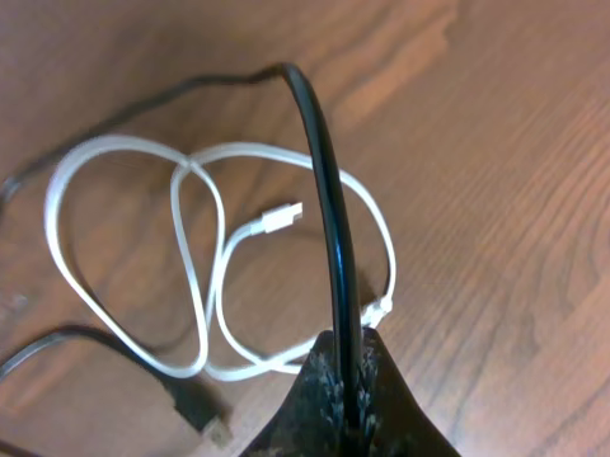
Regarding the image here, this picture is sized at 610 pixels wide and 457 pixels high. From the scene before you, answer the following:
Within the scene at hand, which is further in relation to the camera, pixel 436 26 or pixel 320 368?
pixel 436 26

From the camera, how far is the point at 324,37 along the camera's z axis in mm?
253

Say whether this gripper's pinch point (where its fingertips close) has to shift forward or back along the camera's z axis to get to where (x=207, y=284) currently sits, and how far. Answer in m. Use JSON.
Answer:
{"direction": "forward", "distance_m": 0.134}

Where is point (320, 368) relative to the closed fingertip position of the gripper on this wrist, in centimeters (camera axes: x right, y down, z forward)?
(-0.5, -0.9, -2.0)

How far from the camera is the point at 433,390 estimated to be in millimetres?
231

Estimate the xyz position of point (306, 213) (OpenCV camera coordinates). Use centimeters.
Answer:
(0.2, -0.8, 23.8)

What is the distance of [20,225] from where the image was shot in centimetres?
22.6

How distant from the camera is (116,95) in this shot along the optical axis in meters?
0.238

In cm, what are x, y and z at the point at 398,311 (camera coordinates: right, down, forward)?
(5.4, 4.8, 23.5)

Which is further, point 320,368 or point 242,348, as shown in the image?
point 242,348

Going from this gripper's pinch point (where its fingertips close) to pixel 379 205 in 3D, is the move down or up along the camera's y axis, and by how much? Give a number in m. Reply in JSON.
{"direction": "up", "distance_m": 0.048}

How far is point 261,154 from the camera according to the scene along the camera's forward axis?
240 millimetres

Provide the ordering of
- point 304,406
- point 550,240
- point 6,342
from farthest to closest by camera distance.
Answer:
point 550,240 > point 6,342 > point 304,406

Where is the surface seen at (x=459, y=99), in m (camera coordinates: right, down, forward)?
(0.099, -0.082, 0.255)

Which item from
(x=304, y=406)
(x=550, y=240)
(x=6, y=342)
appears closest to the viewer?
(x=304, y=406)

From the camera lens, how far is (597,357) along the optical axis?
24.1cm

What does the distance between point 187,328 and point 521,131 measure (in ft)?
0.774

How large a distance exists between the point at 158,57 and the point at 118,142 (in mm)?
55

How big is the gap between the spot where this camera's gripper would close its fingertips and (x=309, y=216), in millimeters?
149

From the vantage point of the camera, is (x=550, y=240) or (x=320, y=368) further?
(x=550, y=240)

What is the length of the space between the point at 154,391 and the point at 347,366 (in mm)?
179

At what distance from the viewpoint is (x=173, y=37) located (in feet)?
0.804

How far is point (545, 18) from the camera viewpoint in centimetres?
26.8

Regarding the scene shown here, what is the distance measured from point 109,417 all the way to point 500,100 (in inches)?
11.45

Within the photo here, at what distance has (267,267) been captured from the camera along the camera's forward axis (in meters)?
0.233

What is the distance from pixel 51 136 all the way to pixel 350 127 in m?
0.165

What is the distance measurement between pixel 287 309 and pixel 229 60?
14.9 centimetres
